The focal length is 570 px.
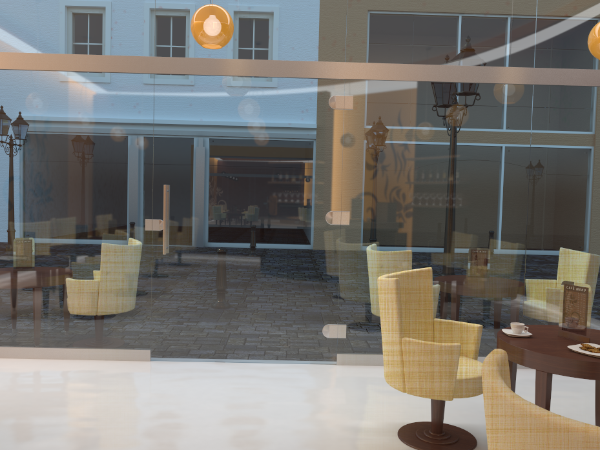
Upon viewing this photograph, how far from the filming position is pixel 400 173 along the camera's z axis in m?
5.00

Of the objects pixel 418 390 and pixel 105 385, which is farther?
pixel 105 385

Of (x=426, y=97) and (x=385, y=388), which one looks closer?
(x=385, y=388)

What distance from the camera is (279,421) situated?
3.74 m

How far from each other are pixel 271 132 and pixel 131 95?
1.24m

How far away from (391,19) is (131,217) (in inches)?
111

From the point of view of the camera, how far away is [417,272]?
385cm

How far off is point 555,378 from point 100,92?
15.0 feet

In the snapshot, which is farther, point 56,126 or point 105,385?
point 56,126

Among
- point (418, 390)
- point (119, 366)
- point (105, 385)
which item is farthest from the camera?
point (119, 366)

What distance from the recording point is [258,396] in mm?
4207

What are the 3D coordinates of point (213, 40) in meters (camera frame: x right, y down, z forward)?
(-0.59, -1.26, 3.90)

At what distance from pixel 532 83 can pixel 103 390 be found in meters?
4.31

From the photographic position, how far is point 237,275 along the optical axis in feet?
16.4

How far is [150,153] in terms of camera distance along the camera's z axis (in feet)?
16.2

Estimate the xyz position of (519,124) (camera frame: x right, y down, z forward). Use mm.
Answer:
(1911, -871, 4999)

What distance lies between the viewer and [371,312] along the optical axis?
505 cm

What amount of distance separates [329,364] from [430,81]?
2625 mm

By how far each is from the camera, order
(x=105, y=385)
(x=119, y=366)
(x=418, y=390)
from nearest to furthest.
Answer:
(x=418, y=390) → (x=105, y=385) → (x=119, y=366)

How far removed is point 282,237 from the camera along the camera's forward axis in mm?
5000

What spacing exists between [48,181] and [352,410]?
3188 mm

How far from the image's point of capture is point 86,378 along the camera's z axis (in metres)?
4.50

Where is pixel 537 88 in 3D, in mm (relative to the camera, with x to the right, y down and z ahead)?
(2057, -1183, 4987)
